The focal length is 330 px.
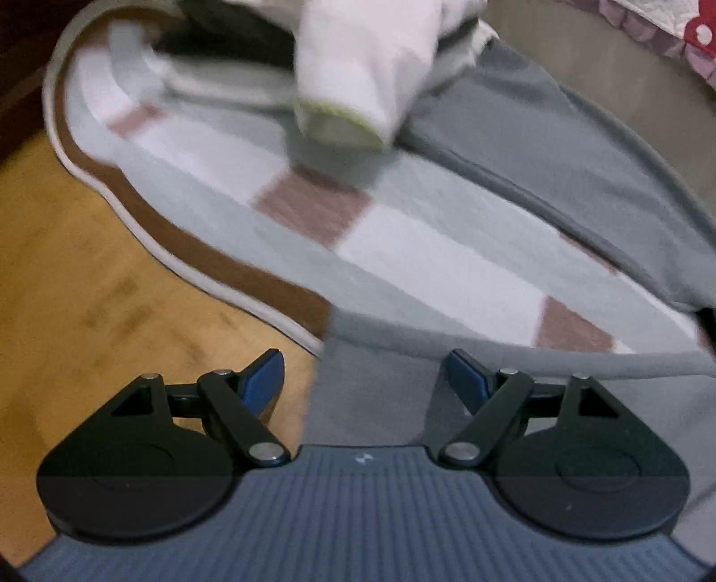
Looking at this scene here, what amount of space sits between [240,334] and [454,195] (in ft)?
0.58

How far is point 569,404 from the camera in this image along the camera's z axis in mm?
74

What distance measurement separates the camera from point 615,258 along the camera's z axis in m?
0.23

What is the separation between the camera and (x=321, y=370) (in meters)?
0.16

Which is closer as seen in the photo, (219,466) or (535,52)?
(219,466)

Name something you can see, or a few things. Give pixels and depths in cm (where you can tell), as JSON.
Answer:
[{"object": "grey garment", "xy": [559, 148], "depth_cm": 32.6}, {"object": "patterned quilt", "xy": [662, 27]}, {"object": "checked mat", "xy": [313, 201], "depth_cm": 22.1}, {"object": "white garment", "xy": [358, 67], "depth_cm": 18.8}]

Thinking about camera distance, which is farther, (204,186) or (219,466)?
(204,186)

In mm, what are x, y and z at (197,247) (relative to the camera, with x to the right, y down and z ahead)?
(-107, -23, 193)

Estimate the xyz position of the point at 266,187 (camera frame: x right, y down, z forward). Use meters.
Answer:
(-0.070, -0.068, 0.224)

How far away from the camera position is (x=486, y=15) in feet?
1.37

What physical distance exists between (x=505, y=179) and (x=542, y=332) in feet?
0.47

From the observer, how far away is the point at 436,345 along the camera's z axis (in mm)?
172

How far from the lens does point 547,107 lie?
395mm

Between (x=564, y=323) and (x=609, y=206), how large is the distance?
0.629 feet

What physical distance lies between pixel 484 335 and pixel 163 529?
0.17 m

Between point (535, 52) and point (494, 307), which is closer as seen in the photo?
point (494, 307)

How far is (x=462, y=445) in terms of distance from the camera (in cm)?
6.3

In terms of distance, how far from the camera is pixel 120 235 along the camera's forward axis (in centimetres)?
19.4
